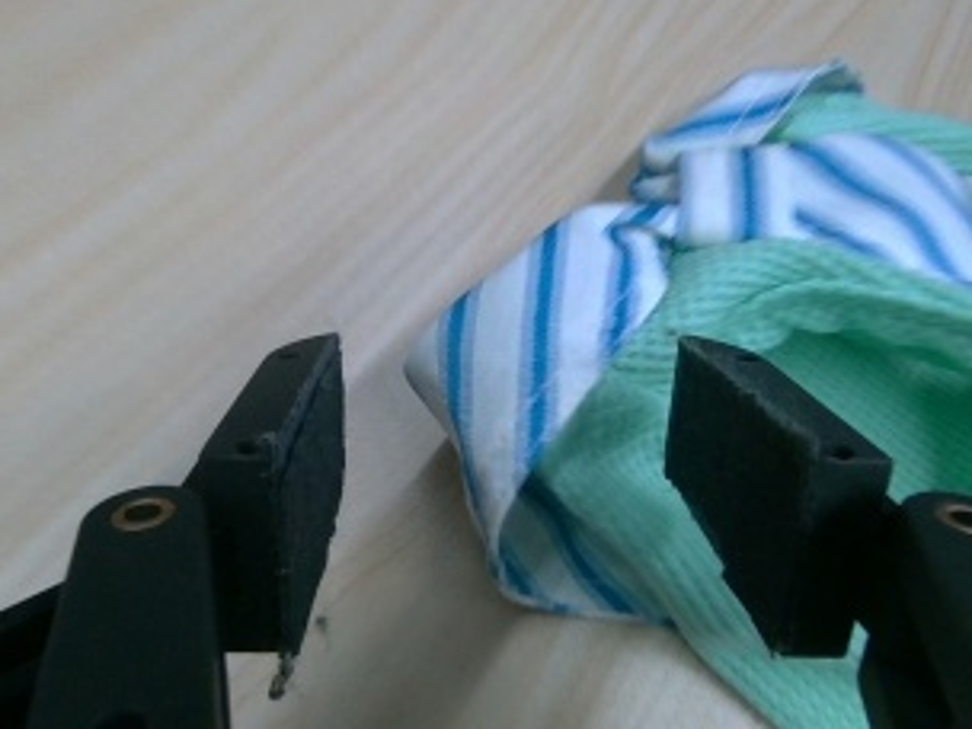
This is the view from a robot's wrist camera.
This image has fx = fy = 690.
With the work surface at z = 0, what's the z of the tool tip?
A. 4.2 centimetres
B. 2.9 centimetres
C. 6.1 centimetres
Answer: B.
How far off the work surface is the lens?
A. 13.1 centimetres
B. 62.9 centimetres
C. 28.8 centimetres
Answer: A.
